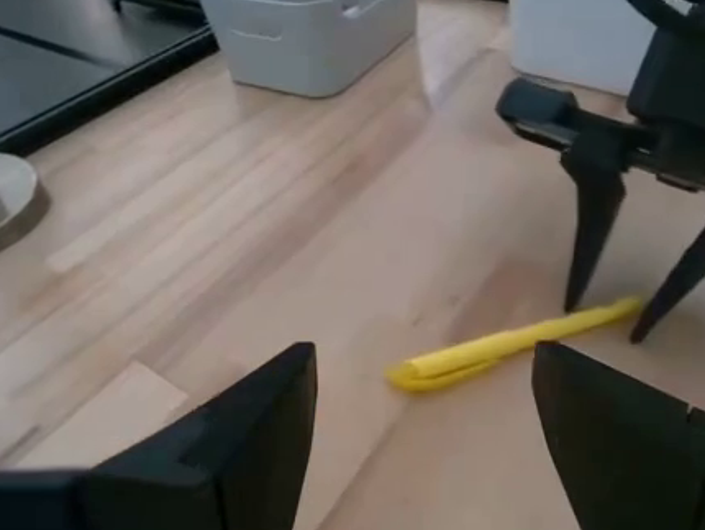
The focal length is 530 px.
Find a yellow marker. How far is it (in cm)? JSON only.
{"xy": [445, 368], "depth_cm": 25.2}
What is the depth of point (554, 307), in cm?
28.3
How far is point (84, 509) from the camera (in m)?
0.04
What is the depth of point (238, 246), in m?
0.34
